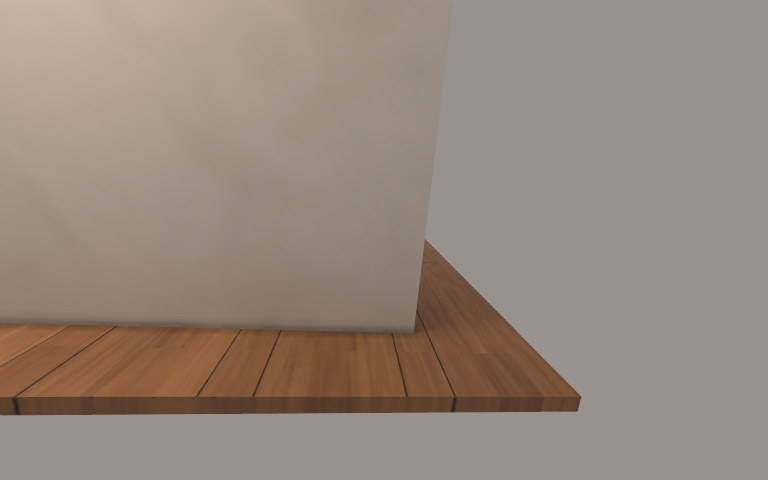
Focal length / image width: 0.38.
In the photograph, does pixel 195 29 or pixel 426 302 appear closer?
pixel 195 29

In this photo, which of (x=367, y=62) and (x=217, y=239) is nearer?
(x=367, y=62)

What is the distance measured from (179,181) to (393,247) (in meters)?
0.686

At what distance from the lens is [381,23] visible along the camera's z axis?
0.887 m

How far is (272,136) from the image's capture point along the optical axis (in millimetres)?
928

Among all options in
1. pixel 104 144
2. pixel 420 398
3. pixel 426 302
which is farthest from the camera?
pixel 426 302

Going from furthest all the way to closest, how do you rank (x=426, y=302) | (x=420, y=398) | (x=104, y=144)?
1. (x=426, y=302)
2. (x=104, y=144)
3. (x=420, y=398)

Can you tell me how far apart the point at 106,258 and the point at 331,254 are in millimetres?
689

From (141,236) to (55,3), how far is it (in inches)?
24.67

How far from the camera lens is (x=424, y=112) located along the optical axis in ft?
3.138

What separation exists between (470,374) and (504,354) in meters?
0.192

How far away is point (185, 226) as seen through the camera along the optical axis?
0.964 metres

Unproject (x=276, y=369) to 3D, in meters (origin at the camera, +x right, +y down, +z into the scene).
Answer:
(-0.303, 0.365, 0.876)

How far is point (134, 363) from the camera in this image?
0.849m

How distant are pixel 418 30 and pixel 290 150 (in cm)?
51.2

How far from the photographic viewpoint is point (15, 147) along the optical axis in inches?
34.13

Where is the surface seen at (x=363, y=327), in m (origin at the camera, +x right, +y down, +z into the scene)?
(-0.073, 0.312, 1.108)

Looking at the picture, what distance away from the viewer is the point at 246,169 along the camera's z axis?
0.943m

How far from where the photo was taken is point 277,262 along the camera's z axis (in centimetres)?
102.1

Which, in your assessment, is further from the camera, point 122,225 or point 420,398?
point 122,225

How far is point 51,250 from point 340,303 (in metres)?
0.887

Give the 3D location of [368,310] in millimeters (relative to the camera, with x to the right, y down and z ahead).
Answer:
(-55, 248, 1095)

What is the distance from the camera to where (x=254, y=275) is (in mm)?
1023
